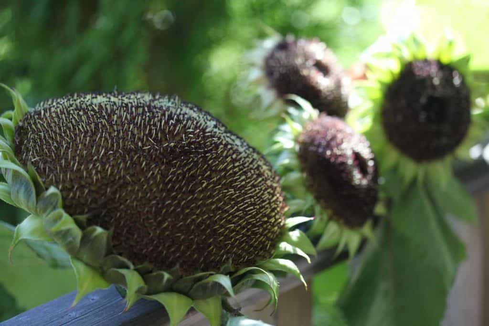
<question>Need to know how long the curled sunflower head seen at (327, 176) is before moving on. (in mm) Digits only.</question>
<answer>156</answer>
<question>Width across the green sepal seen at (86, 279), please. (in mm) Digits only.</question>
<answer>17</answer>
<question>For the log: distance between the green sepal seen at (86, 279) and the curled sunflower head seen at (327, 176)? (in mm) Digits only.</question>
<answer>296</answer>
